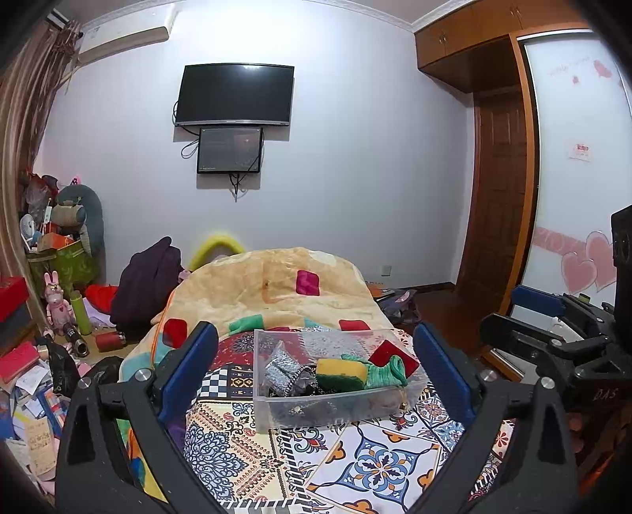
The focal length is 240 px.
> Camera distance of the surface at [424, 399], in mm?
About 336 mm
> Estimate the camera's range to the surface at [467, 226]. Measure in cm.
About 198.1 cm
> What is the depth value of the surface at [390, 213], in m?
About 1.789 m
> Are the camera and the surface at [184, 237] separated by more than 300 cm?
No
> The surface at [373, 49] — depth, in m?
About 1.348 m
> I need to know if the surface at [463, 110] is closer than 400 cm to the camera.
Yes
